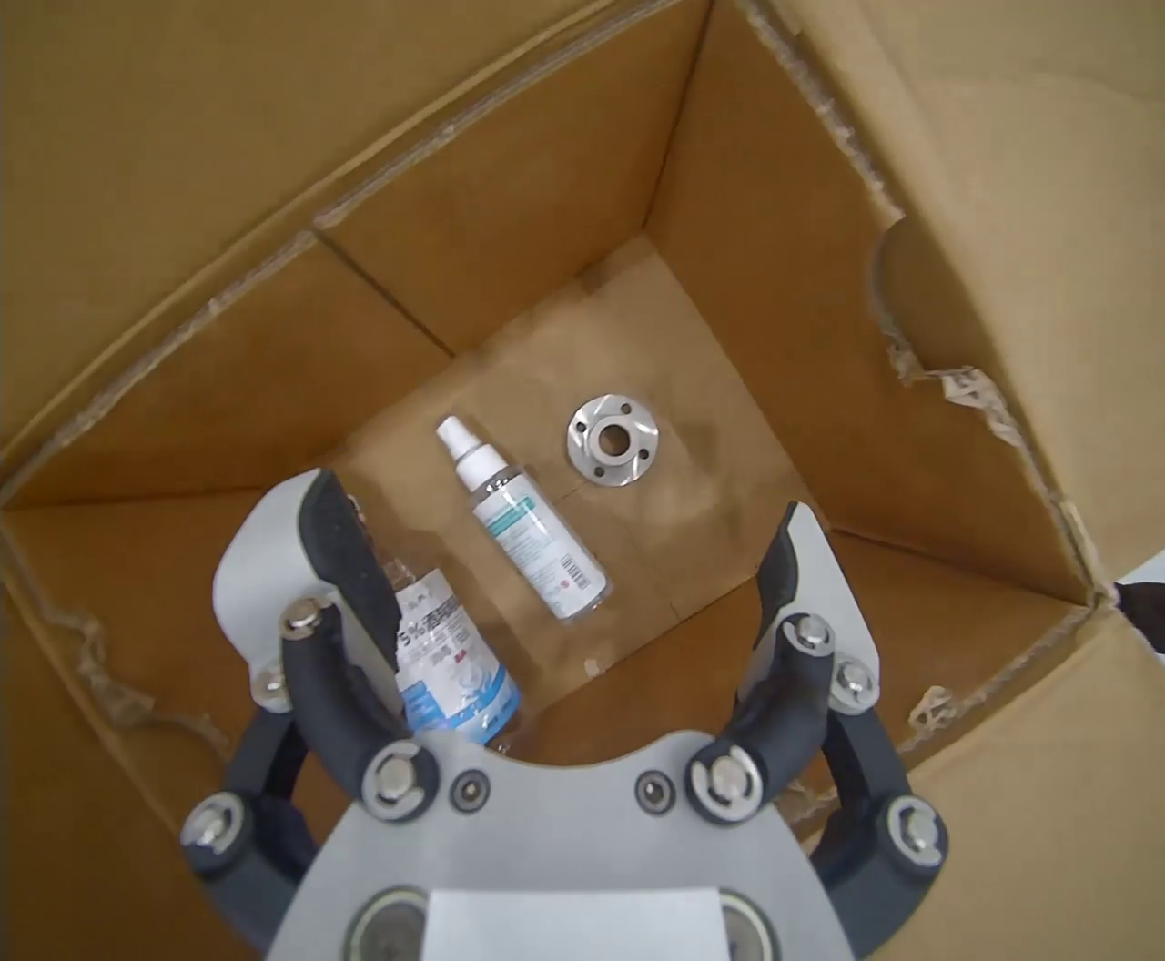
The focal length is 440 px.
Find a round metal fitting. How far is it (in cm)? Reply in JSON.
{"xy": [612, 435], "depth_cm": 26.6}
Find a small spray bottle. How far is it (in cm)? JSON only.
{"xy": [515, 511], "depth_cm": 24.0}
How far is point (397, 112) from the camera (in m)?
0.117
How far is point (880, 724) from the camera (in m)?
0.077
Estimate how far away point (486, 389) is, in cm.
27.8
